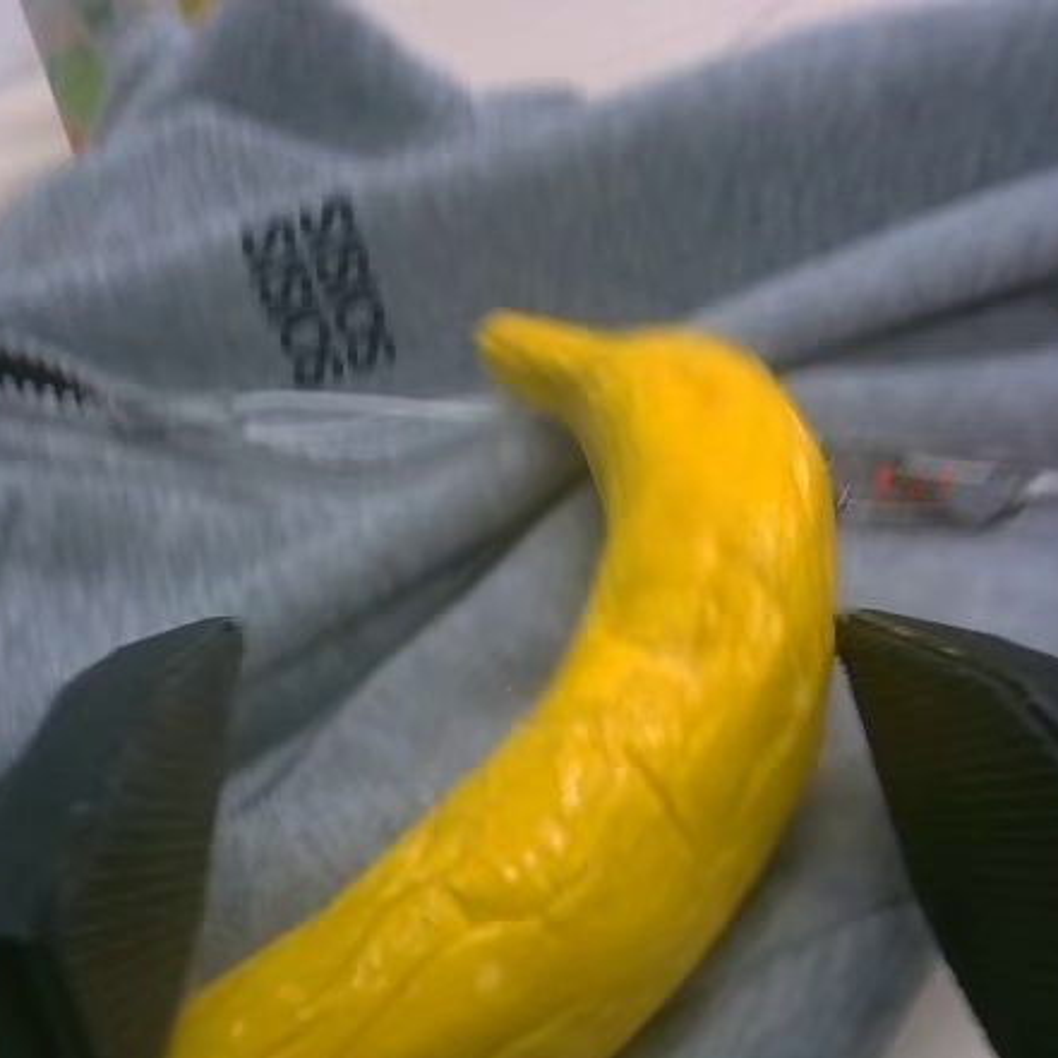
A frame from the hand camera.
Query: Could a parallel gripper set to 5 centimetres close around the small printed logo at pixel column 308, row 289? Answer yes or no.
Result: yes
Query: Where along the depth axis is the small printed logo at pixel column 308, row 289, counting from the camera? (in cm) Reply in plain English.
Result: Looking through the camera, the small printed logo at pixel column 308, row 289 is about 17.0 centimetres away.
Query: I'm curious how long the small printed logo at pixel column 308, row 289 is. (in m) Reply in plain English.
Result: Measured end to end, the small printed logo at pixel column 308, row 289 is approximately 0.031 metres.
